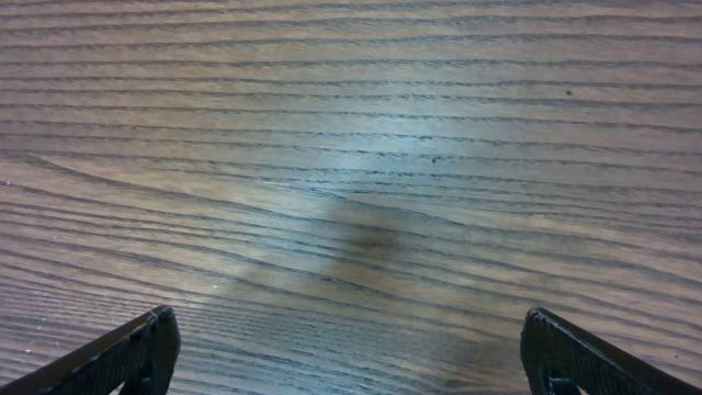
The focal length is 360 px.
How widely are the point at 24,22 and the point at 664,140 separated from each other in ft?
0.962

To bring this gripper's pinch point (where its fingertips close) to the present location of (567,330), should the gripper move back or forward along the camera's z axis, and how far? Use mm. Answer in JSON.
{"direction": "back", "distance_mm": 18}

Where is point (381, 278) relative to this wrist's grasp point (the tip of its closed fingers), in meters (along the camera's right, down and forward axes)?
(0.014, 0.000, 0.058)

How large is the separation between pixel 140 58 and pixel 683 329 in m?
0.264

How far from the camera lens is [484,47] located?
0.515 ft

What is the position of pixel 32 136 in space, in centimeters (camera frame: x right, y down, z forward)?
(-14.5, -2.7, 16.2)

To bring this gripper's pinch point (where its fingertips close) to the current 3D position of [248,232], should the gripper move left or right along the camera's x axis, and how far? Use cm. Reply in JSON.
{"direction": "left", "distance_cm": 4.3}

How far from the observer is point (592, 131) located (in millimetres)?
153

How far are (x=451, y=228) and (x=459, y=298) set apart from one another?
0.030 meters

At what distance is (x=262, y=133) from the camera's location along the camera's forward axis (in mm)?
158

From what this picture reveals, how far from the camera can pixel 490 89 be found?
0.511 ft

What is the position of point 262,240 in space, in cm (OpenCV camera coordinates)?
(-3.7, 2.0, 15.5)

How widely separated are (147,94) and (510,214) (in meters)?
0.170

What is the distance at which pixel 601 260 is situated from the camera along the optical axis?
149 mm

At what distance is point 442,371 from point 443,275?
4.0 centimetres

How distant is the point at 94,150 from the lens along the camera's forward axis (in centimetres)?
16.0

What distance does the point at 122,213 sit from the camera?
15.8cm

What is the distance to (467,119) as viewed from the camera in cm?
15.5

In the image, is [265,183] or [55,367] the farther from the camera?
[265,183]

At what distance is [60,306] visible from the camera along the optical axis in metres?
0.157

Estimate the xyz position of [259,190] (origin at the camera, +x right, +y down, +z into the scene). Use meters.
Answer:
(-0.039, -0.002, 0.157)

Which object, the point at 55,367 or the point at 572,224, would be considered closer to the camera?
the point at 55,367

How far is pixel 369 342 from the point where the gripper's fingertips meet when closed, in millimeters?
63

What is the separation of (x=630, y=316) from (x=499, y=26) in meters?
0.136
